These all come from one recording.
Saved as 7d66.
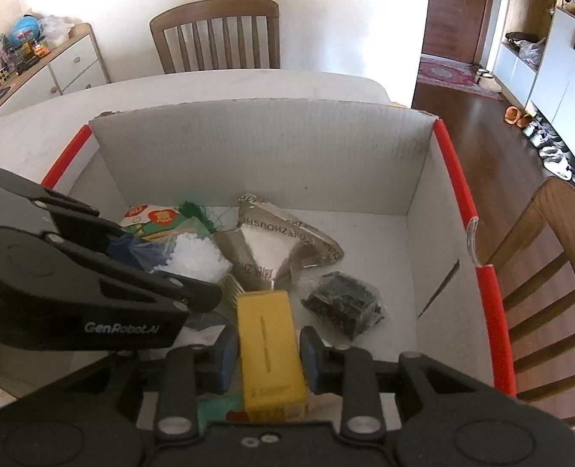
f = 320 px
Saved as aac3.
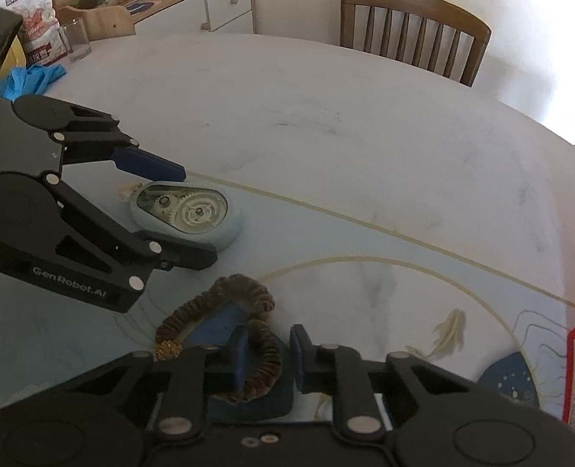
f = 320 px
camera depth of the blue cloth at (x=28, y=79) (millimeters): 347
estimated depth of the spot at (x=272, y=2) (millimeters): 899
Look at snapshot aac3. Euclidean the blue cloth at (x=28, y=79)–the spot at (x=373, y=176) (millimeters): 537
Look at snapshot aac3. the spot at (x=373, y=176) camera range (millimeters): 243
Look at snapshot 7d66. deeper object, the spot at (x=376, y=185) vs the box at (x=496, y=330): spot at (x=376, y=185)
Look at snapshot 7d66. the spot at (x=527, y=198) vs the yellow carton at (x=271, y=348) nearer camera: yellow carton at (x=271, y=348)
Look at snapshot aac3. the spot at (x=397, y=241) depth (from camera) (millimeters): 208
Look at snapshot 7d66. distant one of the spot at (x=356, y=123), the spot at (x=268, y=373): spot at (x=356, y=123)
